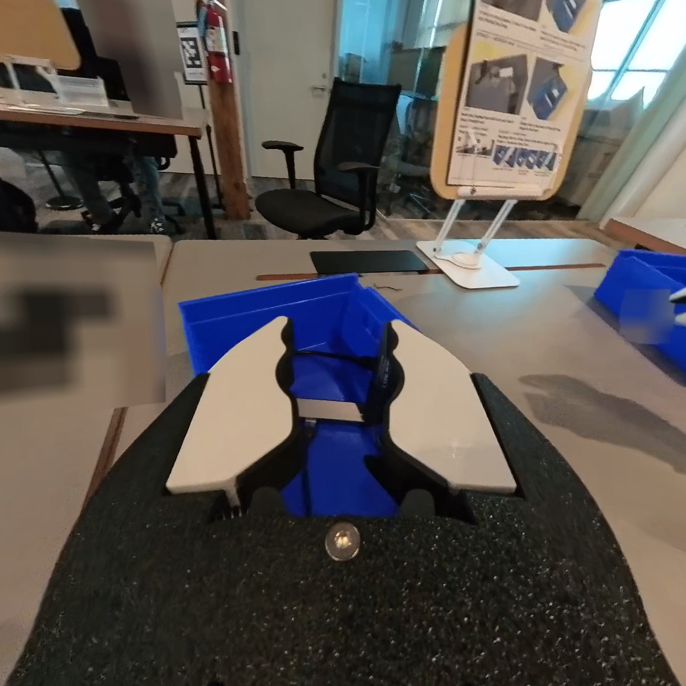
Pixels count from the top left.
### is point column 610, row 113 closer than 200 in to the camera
Yes.

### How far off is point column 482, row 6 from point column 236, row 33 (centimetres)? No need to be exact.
340 cm.

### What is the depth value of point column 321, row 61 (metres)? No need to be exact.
2.96 m.

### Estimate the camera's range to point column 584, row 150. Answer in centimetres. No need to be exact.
329 cm.

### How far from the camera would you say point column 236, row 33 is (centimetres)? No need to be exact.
262 cm.

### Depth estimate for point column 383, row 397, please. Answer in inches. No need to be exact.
12 in.

